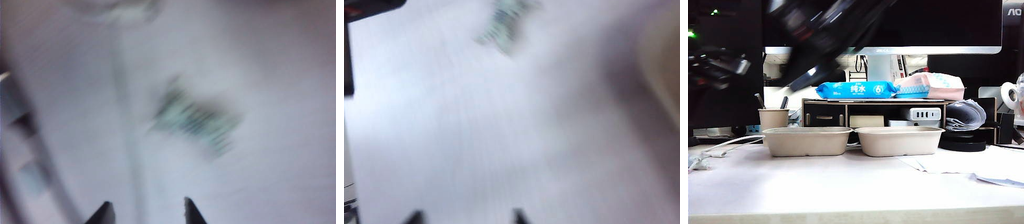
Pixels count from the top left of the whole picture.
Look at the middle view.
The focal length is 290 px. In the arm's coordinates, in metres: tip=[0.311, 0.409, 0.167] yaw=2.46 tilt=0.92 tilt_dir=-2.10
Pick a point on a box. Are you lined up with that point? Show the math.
Box: at (669, 79)
Spot straight below the gripper: (521, 210)
Error right in the image ≈ 0.110 m
Error up in the image ≈ 0.092 m
Image right, in the arm's axes = (cos(yaw), sin(yaw)) = (cos(2.46), sin(2.46)) = (-0.777, 0.630)
Image up, in the arm's axes = (-sin(yaw), cos(yaw)) = (-0.630, -0.777)
Move = error right × image right + error up × image up = 0.110 × (-0.777, 0.630) + 0.092 × (-0.630, -0.777) = (-0.143, -0.002) m
Target = tip + move = (0.311, 0.409) + (-0.143, -0.002) = (0.168, 0.407) m
Length of the move = √((-0.143)² + (-0.002)²) = 0.143 m
Lined up (within 0.02 m)? 0.143 ≥ 0.02, so no
